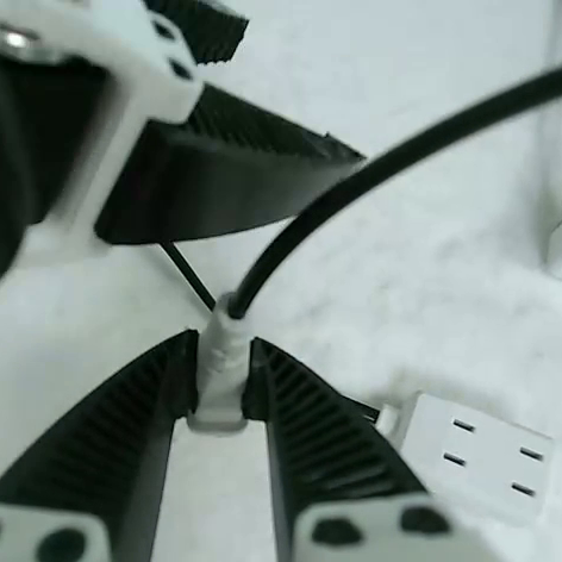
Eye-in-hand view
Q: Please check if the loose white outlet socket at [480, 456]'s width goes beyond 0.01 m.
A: yes
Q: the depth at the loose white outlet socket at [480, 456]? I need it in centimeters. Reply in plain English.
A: The camera sees the loose white outlet socket at [480, 456] at a depth of 18.2 cm.
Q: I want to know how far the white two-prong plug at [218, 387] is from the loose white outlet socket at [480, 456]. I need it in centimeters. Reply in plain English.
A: In the real scene, the white two-prong plug at [218, 387] and the loose white outlet socket at [480, 456] are separated by 10.8 cm, point to point.
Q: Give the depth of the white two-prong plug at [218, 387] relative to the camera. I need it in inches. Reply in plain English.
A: From the viewpoint of this photo, the white two-prong plug at [218, 387] is 4.9 in away.
